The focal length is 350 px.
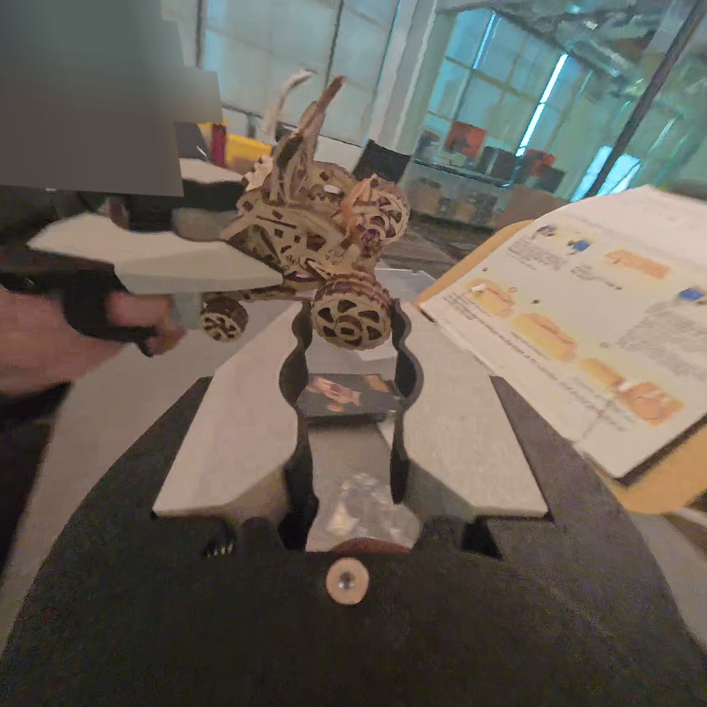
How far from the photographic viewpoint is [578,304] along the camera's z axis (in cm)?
39.5

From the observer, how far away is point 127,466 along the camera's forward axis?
2.75 inches

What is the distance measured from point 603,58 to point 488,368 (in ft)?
19.098

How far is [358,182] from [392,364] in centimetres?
54.3

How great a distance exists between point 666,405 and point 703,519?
5.579 feet

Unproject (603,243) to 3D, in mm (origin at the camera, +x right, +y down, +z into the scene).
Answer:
(301, -134, 422)

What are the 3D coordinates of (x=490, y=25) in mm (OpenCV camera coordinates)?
(1748, -4219, 4333)

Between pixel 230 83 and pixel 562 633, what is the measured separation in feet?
17.787

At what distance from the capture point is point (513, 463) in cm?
7.2

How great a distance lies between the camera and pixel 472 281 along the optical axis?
47.5 cm

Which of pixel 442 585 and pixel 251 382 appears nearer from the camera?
pixel 442 585

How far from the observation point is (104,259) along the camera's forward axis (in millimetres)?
134

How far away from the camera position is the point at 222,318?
0.168m

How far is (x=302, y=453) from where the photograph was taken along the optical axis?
74mm

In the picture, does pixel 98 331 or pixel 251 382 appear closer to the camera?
pixel 251 382

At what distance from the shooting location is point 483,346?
41.5cm

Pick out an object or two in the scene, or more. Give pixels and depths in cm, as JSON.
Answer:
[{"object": "wheel", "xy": [352, 317], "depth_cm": 13.1}, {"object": "instruction sheet", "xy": [613, 317], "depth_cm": 37.2}]

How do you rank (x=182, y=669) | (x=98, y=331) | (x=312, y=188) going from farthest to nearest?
1. (x=98, y=331)
2. (x=312, y=188)
3. (x=182, y=669)
